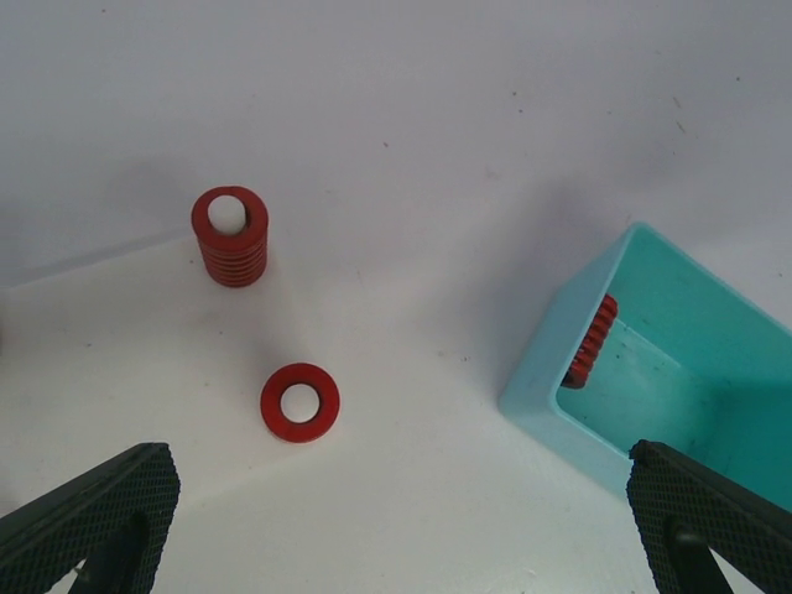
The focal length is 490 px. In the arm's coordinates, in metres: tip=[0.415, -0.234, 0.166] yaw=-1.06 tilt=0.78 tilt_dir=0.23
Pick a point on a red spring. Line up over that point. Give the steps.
Red spring: pixel (235, 259)
Where the gripper would land: (319, 462)
Gap right in the picture ≈ -0.042 m
Gap up in the picture ≈ 0.081 m
Picture right, in the arm's axes = (cos(yaw), sin(yaw)) = (cos(-1.06), sin(-1.06)) = (0.489, -0.872)
Picture up, in the arm's axes = (-sin(yaw), cos(yaw)) = (0.872, 0.489)
Move = gap right · picture right + gap up · picture up = -0.042 · (0.489, -0.872) + 0.081 · (0.872, 0.489) = (0.050, 0.076) m
New position = tip + move = (0.415, -0.234) + (0.050, 0.076) = (0.465, -0.158) m
Length of the move = √(0.050² + 0.076²) = 0.091 m
Lined up already (within 0.02 m)? 0.091 ≥ 0.02, so no
